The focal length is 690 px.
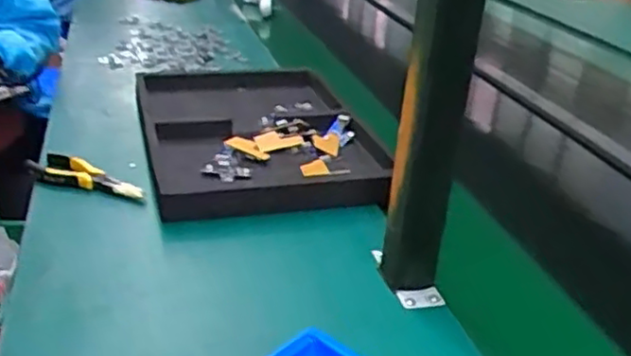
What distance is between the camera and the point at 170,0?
1.646 meters

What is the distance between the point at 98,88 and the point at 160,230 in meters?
0.444

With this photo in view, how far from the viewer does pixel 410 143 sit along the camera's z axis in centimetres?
63.2

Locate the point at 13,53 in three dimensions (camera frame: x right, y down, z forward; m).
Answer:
(-0.447, -0.184, 1.014)

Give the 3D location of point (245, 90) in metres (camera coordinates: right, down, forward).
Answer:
(-0.113, -0.142, 1.111)

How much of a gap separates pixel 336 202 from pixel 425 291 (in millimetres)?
176

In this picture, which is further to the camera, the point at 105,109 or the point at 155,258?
the point at 105,109

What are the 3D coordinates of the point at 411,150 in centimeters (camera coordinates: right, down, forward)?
(8.8, -2.6, 63.4)

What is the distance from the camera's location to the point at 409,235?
2.204ft

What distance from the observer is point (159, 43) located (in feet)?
4.202

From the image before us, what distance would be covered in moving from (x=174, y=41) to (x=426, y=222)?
0.797m

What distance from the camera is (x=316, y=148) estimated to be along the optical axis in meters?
0.900

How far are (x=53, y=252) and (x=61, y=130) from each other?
36.7cm

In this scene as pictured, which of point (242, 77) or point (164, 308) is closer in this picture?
point (164, 308)

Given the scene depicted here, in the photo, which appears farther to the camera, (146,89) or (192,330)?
(146,89)

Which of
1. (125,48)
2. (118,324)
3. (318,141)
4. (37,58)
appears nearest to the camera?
(118,324)

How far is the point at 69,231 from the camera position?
70.7 cm

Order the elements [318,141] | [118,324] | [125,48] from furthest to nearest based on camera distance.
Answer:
[125,48] → [318,141] → [118,324]

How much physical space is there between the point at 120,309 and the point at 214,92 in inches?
21.54

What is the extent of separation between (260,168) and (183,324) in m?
0.276

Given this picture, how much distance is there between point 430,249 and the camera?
26.07 inches

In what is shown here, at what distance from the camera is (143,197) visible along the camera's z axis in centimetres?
76.2

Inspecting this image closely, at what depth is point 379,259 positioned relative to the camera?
2.328 feet
